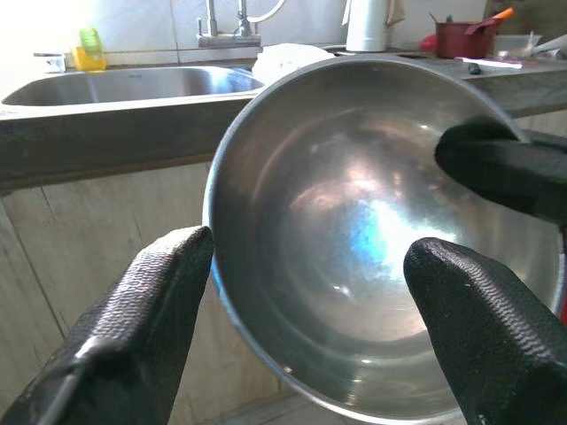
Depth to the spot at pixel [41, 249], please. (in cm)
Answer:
54.0 centimetres
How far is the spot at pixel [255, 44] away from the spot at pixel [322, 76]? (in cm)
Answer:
91.0 centimetres
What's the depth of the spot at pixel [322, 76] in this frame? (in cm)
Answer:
14.5 centimetres
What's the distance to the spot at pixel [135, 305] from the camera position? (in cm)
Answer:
6.2 centimetres
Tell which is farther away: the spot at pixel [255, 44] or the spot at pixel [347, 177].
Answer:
The spot at pixel [255, 44]
